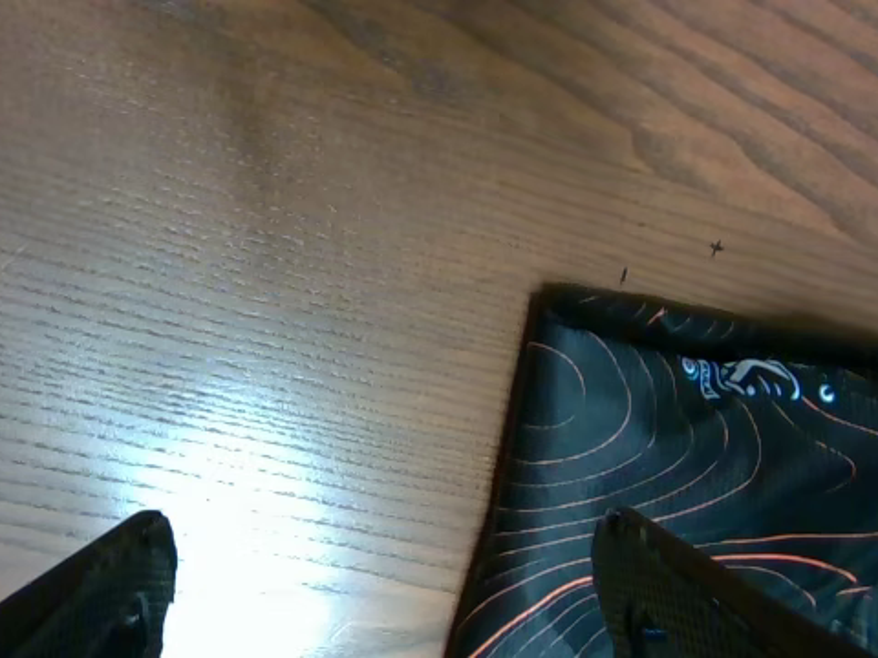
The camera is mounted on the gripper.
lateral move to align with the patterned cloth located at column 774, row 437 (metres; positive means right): 0.164
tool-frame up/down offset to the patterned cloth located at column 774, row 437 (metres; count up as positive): -0.078
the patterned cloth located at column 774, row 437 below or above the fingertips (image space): above
